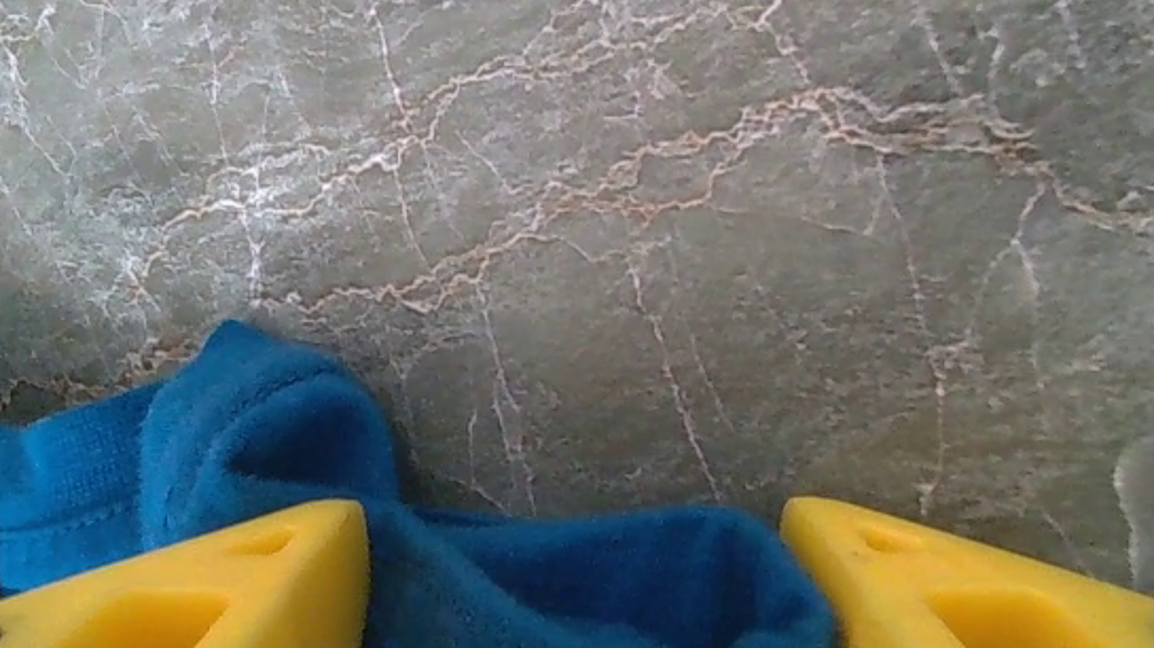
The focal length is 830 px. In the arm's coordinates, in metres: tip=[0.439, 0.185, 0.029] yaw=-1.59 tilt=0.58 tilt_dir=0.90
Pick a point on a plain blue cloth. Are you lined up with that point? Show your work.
Plain blue cloth: at (648, 625)
Spot straight below the gripper: (573, 539)
Offset right in the image ≈ 0.011 m
Offset up in the image ≈ -0.006 m
Image right, in the arm's axes = (cos(yaw), sin(yaw)) = (cos(-1.59), sin(-1.59)) = (-0.019, -1.000)
Image up, in the arm's axes = (-sin(yaw), cos(yaw)) = (1.000, -0.019)
Move = offset right · image right + offset up · image up = 0.011 · (-0.019, -1.000) + (-0.006) · (1.000, -0.019) = (-0.006, -0.011) m
Goal = tip + move = (0.439, 0.185) + (-0.006, -0.011) = (0.433, 0.174) m
Length of the move = √((-0.006)² + (-0.011)²) = 0.013 m
Lined up (within 0.02 m)? 0.013 < 0.02, so yes
